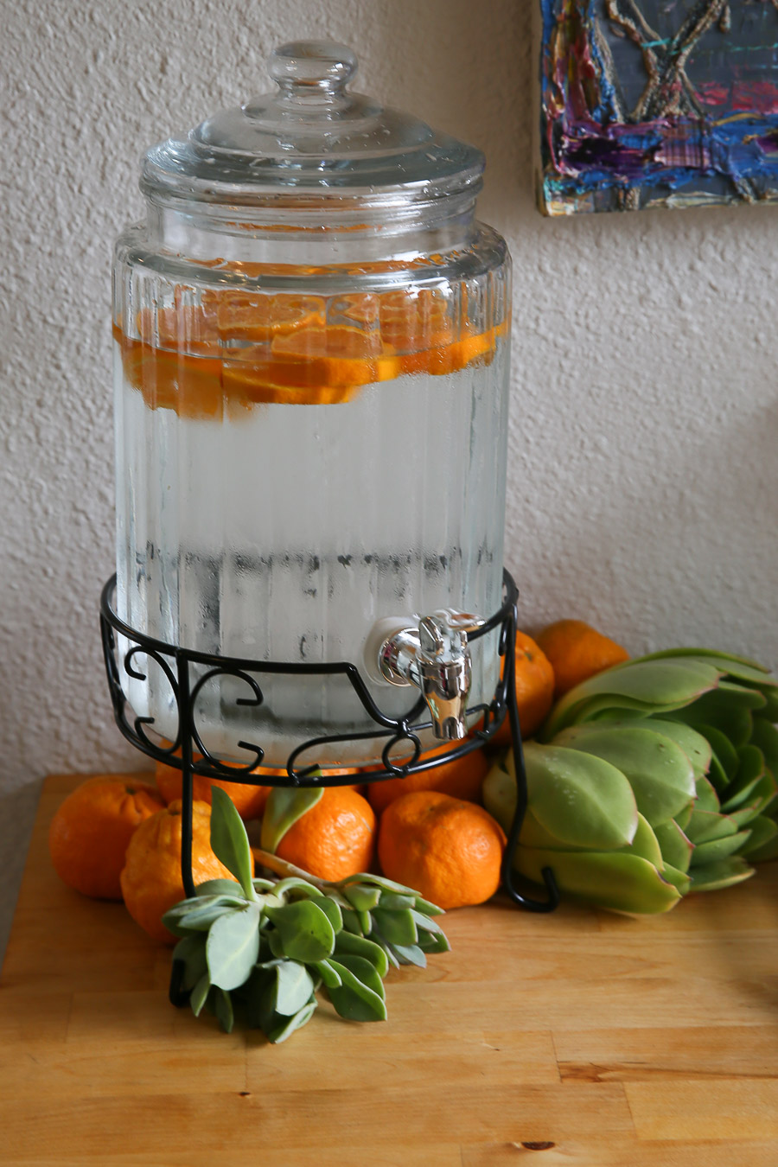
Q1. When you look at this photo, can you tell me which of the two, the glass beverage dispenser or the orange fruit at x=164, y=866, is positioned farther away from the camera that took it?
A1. The orange fruit.

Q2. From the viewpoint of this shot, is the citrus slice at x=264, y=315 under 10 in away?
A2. No.

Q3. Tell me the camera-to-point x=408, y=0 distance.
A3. Around 39.0 in.

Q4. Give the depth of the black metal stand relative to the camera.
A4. Around 33.1 in.

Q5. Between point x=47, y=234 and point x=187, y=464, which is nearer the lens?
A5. Point x=187, y=464.

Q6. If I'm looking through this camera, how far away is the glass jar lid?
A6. Around 32.1 in.

